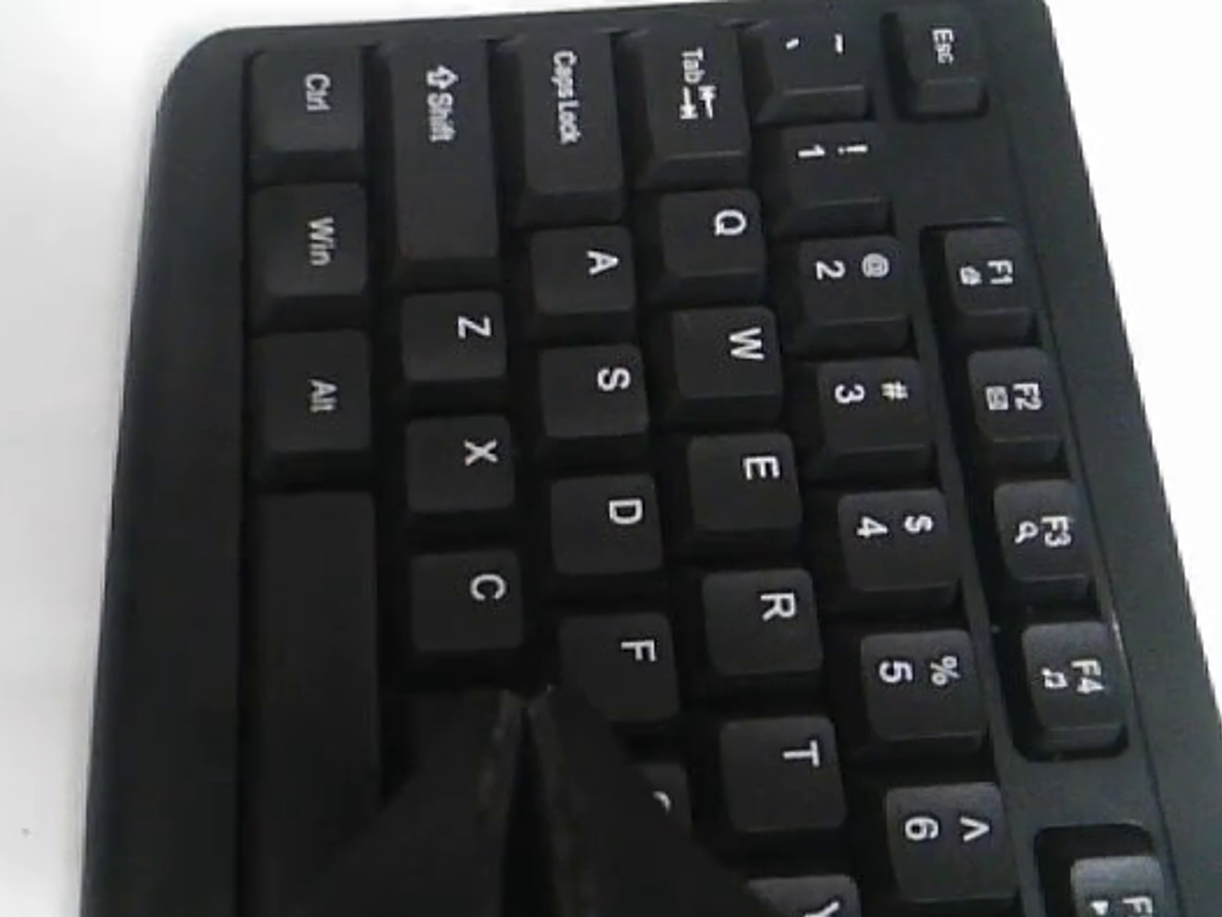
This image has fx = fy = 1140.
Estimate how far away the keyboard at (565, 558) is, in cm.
15.4
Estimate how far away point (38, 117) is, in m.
0.192
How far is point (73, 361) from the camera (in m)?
0.180
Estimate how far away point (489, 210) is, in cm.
16.6
